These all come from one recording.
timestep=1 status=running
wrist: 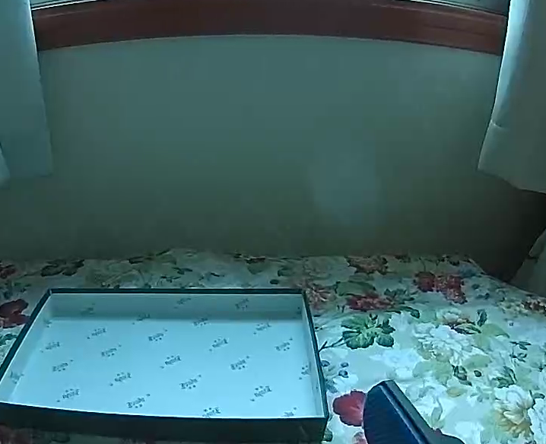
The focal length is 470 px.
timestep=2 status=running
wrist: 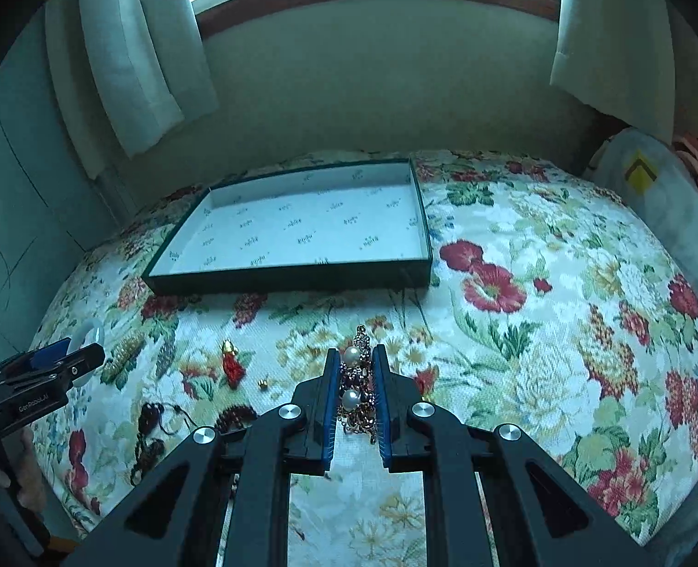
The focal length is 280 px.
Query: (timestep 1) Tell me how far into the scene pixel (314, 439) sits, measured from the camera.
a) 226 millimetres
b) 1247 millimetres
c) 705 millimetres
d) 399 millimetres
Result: d
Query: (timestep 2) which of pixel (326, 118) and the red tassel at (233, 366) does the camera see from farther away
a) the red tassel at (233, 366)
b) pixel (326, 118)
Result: b
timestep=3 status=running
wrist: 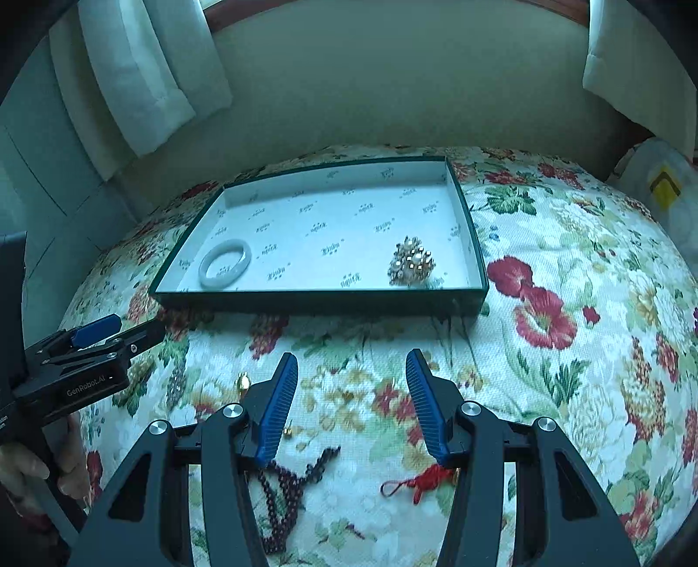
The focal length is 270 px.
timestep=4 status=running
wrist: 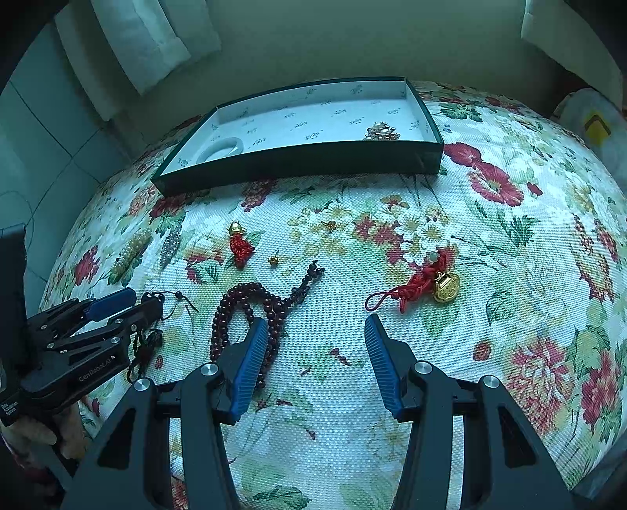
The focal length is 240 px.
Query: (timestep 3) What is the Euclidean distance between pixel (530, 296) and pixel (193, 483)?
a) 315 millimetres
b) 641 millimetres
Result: a
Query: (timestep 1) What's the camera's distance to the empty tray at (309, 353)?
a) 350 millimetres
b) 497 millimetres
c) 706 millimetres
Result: b
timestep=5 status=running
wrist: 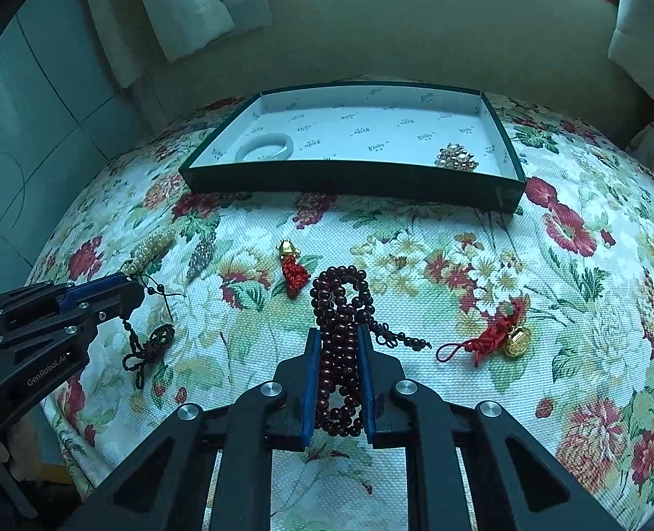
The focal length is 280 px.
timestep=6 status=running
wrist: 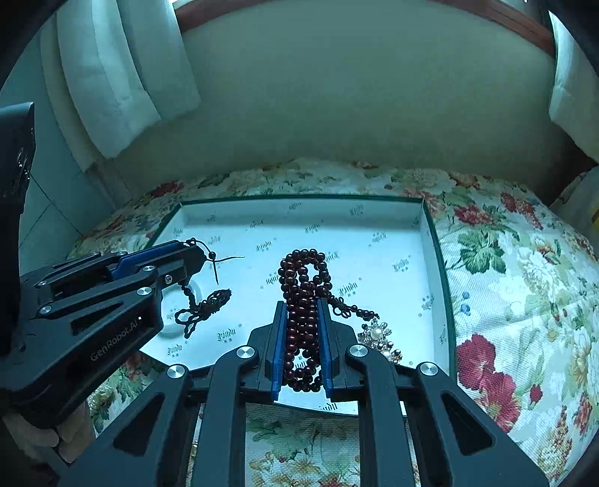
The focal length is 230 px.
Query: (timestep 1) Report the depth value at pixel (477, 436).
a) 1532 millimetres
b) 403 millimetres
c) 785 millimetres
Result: b
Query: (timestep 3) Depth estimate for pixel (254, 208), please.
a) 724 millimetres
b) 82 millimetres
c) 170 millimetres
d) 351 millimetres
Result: d
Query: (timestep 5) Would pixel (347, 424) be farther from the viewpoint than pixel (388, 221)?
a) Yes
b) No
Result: b
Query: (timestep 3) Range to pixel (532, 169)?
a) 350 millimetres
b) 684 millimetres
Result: a
